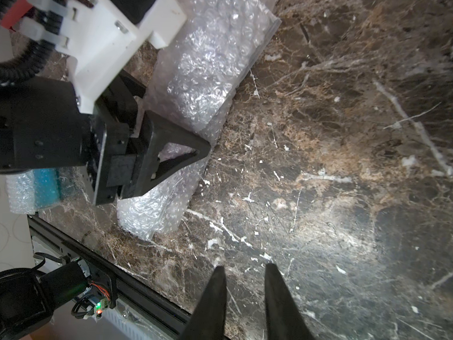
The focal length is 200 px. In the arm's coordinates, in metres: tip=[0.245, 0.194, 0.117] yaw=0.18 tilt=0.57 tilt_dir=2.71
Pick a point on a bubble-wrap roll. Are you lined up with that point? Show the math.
Bubble-wrap roll: pixel (202, 66)
Going straight down, the gripper lands at: (298, 204)
Gap right in the image: about -0.077 m
Gap up in the image: about 0.115 m
Image right, in the arm's axes = (cos(yaw), sin(yaw)) = (cos(0.18), sin(0.18)) = (0.984, 0.179)
Image up, in the arm's axes = (-sin(yaw), cos(yaw)) = (-0.179, 0.984)
Move = gap right * image right + gap up * image up = -0.077 * (0.984, 0.179) + 0.115 * (-0.179, 0.984) = (-0.096, 0.099) m
New position = tip + move = (0.245, 0.194) + (-0.096, 0.099) = (0.149, 0.293) m
Distance to move = sqrt((-0.096)^2 + 0.099^2) = 0.138 m
Lined up (within 0.02 m)? 0.138 >= 0.02, so no
